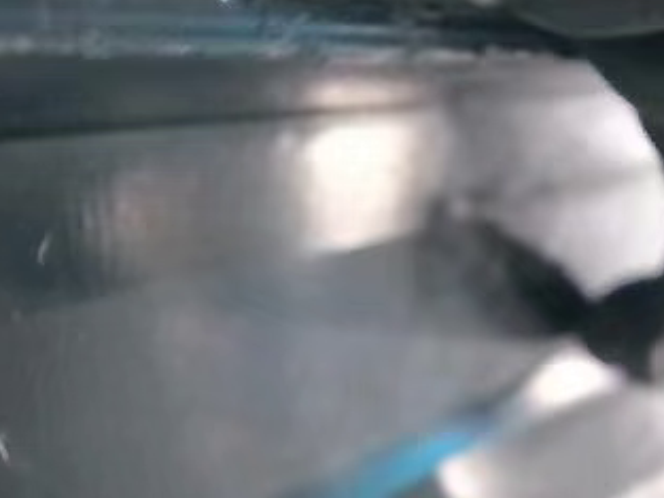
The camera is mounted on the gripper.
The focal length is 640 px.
Depth reading at the point at (30, 259) (centimetres)? -> 7.6 centimetres
From the camera's point of view, how much farther is the point at (573, 159) than the point at (43, 223) (centimetres)? -> 2.9 centimetres
how far is it the point at (399, 136) to the point at (346, 191)
Use centimetres. -> 1.1 centimetres
Does the gap between the lens and the point at (474, 367) exceed 20 centimetres? -> no
If I drew a straight line from the point at (573, 159) to the point at (43, 223), how long would it be (centimetres)? -> 7.9 centimetres
What's the range from the camera to the point at (223, 433) (centimetres)? -> 8.7 centimetres
I'd like to know the distance between the point at (30, 259) and the point at (223, 433). Use centimetres. -> 3.3 centimetres
What distance separates the point at (399, 136) from the camera (centimetres)? -> 9.3 centimetres
